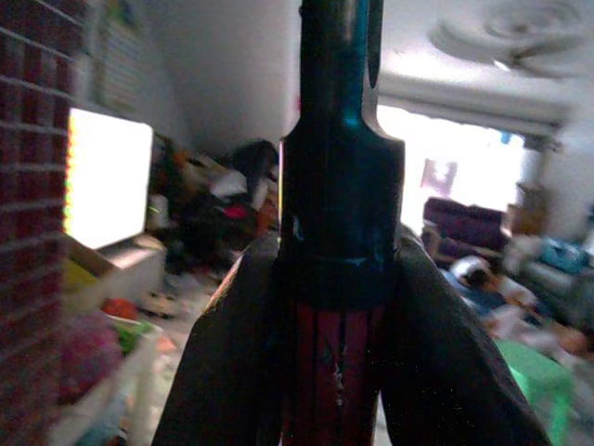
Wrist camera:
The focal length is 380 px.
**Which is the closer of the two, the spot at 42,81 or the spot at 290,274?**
spot at 290,274

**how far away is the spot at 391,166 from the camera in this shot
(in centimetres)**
6.4

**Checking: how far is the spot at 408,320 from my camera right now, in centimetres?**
6.3

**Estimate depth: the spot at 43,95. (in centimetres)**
43.6

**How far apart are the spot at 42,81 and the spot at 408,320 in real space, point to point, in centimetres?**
51.6

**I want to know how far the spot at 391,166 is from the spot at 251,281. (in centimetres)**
3.2

